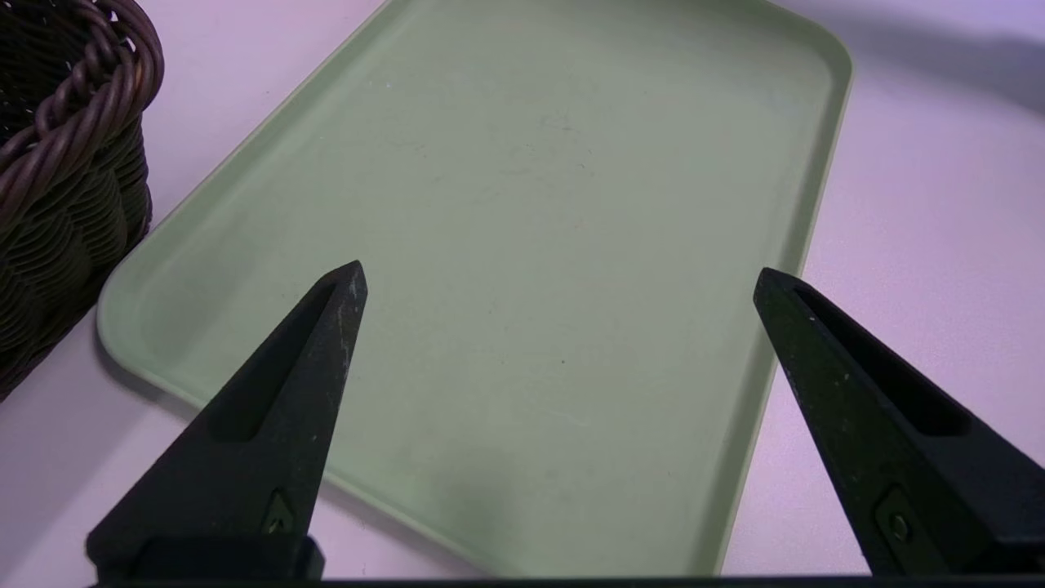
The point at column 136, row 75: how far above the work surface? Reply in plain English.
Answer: Relative to the work surface, the height of the point at column 136, row 75 is 9.7 cm.
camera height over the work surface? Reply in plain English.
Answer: The lens's height over the work surface is 22.4 cm.
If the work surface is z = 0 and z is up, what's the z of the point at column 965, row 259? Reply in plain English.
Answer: Measured up from the work surface, the point at column 965, row 259 is at 0.0 cm.
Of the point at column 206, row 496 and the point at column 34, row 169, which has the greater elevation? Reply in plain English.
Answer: The one that's higher is the point at column 206, row 496.
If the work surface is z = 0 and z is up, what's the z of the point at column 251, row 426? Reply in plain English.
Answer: Measured up from the work surface, the point at column 251, row 426 is at 14.3 cm.
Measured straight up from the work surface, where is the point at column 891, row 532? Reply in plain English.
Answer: The point at column 891, row 532 is 14.5 cm above the work surface.
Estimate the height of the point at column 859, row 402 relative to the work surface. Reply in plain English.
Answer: The point at column 859, row 402 is 14.7 cm above the work surface.
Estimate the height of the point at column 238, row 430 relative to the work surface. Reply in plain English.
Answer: The point at column 238, row 430 is 14.4 cm above the work surface.
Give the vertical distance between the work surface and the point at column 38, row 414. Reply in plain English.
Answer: The point at column 38, row 414 is 0.0 cm above the work surface.
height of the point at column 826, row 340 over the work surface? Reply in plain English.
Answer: Measured up from the work surface, the point at column 826, row 340 is at 14.2 cm.
